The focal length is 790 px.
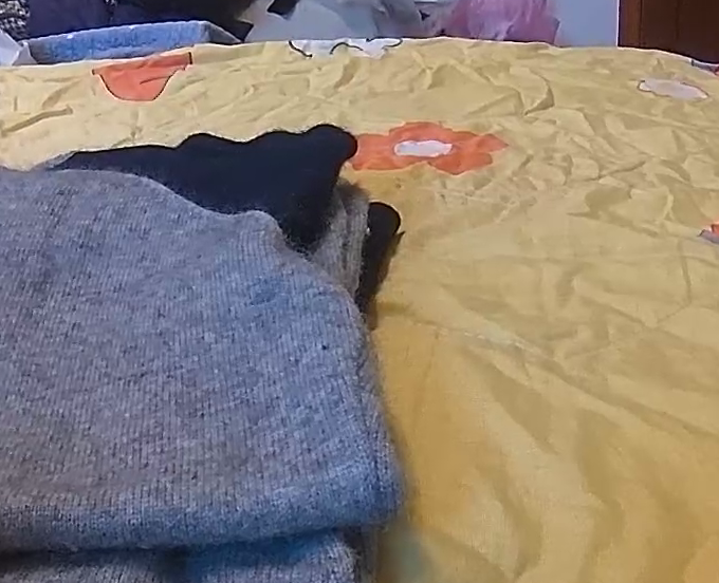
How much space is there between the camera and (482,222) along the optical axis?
33.6 cm

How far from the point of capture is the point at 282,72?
612mm

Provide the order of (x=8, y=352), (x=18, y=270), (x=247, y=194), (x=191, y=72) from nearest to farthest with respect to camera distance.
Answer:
(x=8, y=352)
(x=18, y=270)
(x=247, y=194)
(x=191, y=72)

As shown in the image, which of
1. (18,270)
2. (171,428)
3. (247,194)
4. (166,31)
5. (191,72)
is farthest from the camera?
(166,31)

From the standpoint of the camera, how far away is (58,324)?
21.8cm

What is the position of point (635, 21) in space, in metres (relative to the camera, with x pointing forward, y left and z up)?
(2.171, -0.834, 0.832)

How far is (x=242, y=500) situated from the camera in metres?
0.150

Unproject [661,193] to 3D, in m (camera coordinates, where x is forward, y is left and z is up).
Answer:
(0.371, -0.150, 0.053)

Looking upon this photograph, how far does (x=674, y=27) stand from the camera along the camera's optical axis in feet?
7.084

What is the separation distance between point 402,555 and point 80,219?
0.165 m

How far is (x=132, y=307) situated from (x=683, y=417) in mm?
160

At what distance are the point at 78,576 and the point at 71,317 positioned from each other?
98 mm

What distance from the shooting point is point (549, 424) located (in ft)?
0.673

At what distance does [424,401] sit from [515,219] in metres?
0.149

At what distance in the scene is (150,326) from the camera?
20.8 cm

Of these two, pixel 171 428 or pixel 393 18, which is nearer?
pixel 171 428

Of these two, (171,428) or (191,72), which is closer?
(171,428)

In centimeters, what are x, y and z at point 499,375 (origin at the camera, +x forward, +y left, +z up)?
(22.6, -4.1, -2.4)

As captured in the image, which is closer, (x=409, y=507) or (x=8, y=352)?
(x=409, y=507)

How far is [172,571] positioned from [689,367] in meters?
0.167

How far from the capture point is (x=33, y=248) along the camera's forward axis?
24.2 cm

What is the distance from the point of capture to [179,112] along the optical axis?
1.773 ft

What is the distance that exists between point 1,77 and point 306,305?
62.0 centimetres
